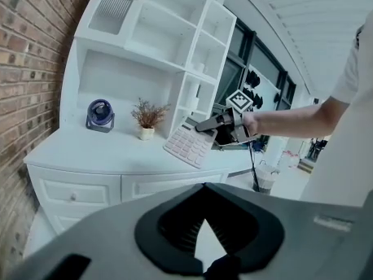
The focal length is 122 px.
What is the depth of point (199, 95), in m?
1.09
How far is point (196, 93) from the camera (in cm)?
118.9
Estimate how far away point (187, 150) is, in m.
0.32
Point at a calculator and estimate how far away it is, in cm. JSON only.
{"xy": [190, 143], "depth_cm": 34.0}
